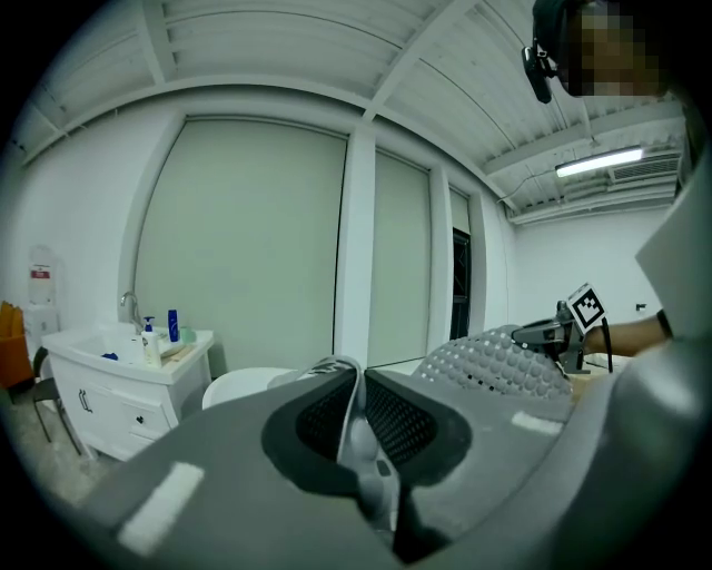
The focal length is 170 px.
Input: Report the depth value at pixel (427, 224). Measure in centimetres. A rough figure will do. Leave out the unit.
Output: 158
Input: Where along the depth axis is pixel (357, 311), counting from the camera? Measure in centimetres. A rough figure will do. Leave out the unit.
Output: 113
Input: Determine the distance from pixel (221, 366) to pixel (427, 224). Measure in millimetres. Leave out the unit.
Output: 2119
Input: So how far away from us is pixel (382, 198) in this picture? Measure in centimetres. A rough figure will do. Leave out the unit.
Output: 135
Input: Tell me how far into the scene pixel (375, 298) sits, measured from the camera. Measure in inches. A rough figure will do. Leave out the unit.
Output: 52
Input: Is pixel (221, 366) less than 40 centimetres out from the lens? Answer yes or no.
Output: no
